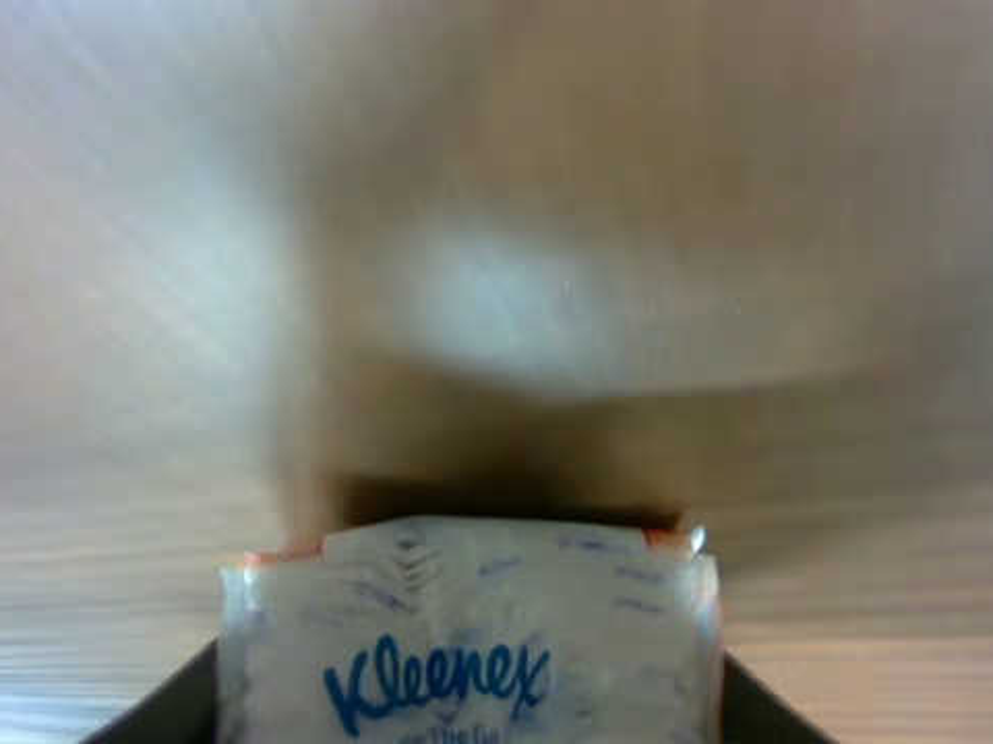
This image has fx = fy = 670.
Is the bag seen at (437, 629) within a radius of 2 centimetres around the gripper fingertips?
nope
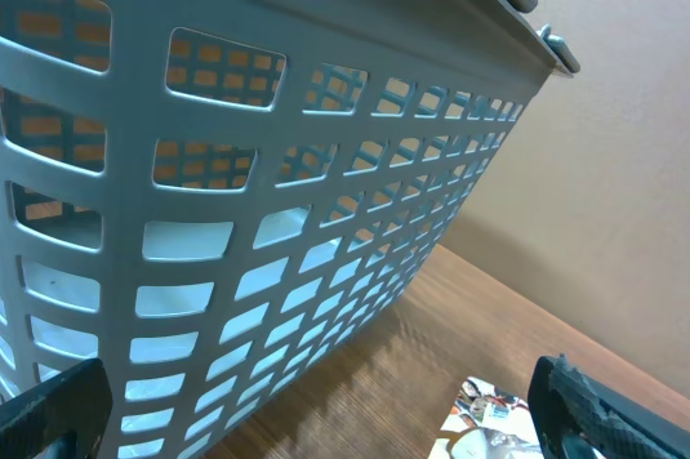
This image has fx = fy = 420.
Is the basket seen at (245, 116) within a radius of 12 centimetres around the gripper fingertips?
yep
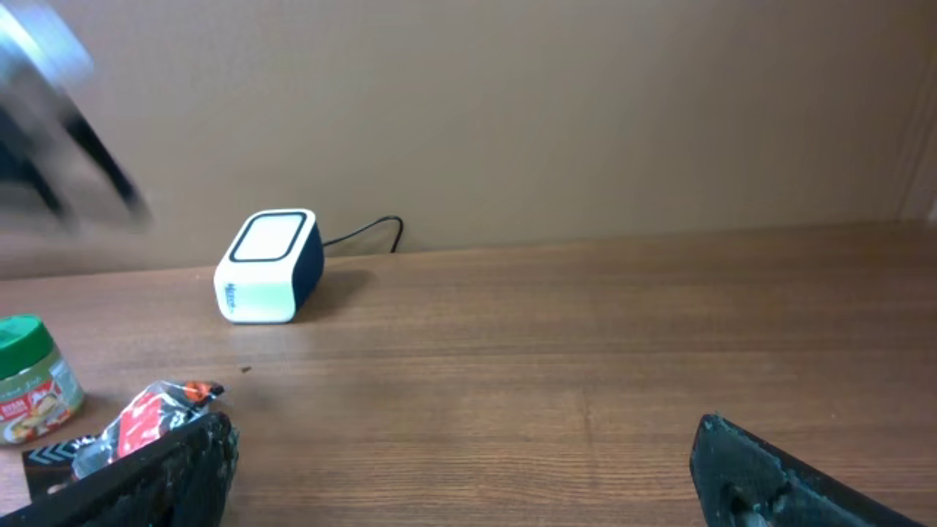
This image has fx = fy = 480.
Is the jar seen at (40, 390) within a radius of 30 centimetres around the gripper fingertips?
nope
